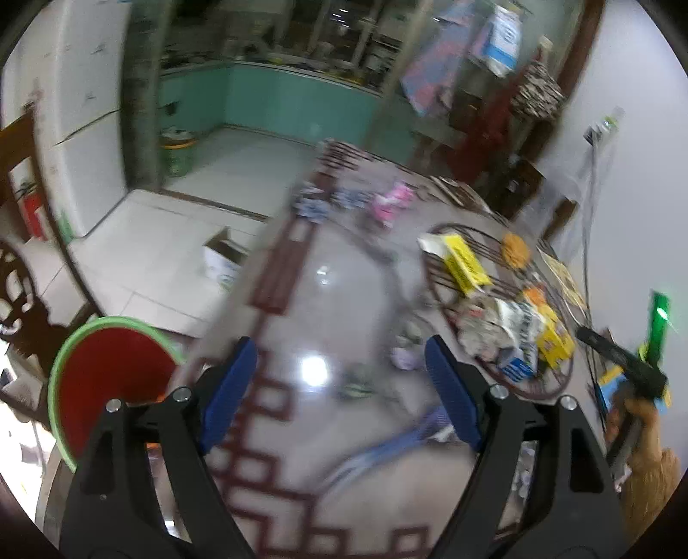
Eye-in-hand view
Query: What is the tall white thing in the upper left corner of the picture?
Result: It looks like a white refrigerator with two doors.
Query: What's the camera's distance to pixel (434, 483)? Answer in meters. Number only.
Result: 0.19
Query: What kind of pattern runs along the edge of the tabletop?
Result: It has a dark reddish-brown geometric border of squares and angular lines, like a fretwork design.
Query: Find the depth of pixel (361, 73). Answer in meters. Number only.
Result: 2.24
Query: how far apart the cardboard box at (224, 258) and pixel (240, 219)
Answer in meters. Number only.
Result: 0.54
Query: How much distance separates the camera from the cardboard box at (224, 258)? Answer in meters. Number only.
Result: 1.00
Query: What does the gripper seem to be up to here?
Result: It seems to be moving over a dining table with small items scattered on it, perhaps to pick some up or tidy them.
